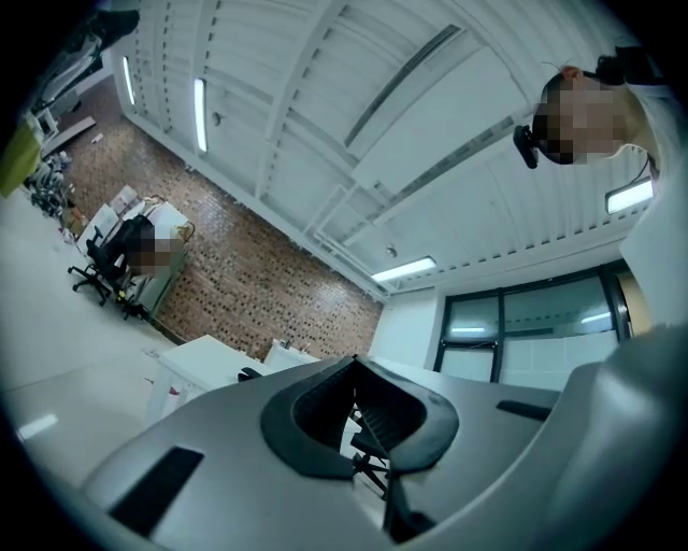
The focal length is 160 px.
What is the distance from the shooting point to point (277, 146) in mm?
1767

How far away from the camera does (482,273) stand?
204.8 centimetres

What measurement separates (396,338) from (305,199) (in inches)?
113.24

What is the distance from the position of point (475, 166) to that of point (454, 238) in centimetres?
108.2

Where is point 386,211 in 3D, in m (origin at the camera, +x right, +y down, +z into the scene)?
(0.447, -0.810, 1.934)

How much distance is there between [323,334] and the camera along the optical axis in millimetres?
2760

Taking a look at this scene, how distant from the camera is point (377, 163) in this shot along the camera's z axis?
1.323 m

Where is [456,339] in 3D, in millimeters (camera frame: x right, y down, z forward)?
(1628, 978, 2166)

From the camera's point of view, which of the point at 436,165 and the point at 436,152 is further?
the point at 436,165

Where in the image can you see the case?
(249,375)

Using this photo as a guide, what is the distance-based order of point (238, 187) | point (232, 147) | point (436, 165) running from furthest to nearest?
1. point (238, 187)
2. point (232, 147)
3. point (436, 165)

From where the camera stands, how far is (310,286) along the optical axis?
2.828 metres

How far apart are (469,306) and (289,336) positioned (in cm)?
298.2

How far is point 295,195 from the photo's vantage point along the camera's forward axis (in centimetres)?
247.5

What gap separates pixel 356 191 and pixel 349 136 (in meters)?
0.814

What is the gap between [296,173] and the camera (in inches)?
82.78

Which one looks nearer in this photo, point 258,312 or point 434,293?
point 258,312

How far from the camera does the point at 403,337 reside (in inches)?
105.50
